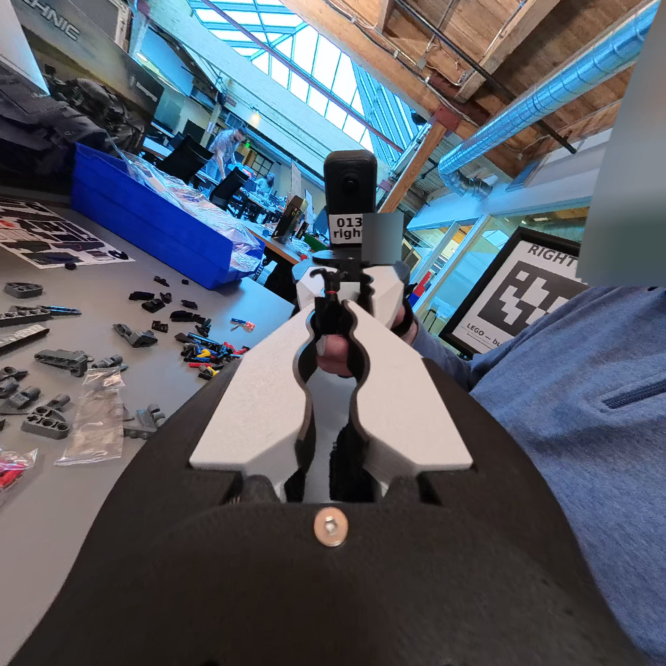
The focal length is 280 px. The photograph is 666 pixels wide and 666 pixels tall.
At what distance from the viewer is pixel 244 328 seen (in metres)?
0.464

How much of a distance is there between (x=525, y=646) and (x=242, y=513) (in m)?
0.045

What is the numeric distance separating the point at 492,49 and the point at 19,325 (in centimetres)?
411.0

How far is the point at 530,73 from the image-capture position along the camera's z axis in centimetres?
297.4

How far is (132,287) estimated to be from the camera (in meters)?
0.378

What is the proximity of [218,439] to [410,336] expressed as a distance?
0.938 ft

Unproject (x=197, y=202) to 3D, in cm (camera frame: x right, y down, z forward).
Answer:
(-29.4, -28.4, 60.6)

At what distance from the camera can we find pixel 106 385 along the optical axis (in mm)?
221

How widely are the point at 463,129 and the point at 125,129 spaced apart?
14.315 ft

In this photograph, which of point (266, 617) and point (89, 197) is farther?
point (89, 197)

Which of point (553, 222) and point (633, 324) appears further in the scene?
point (553, 222)

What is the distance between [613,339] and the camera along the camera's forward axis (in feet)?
0.789

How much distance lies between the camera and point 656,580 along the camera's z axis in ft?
0.443

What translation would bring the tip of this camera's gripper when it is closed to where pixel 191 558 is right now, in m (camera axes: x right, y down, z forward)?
(-0.023, 0.052, -0.106)

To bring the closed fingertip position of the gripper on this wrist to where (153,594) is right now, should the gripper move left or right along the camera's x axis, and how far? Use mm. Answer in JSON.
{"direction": "left", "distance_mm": 27}

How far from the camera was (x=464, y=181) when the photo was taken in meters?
4.348

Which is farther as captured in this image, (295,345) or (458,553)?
(295,345)

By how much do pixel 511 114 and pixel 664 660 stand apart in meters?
3.425

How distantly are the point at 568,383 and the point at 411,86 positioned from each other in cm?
459.2

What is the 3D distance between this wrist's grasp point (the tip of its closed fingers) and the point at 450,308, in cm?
435.8

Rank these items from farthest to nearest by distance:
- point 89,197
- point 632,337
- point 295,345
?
point 89,197
point 632,337
point 295,345

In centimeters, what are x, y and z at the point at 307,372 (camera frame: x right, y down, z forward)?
(-1.0, 1.5, 10.6)

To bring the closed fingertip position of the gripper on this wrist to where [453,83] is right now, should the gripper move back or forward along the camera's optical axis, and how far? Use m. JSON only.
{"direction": "forward", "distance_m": 3.333}

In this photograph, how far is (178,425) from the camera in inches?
2.83

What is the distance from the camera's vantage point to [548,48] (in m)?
2.639

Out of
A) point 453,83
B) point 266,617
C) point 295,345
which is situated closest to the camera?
point 266,617

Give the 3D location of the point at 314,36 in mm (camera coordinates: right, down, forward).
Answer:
(-304, -4955, 4671)
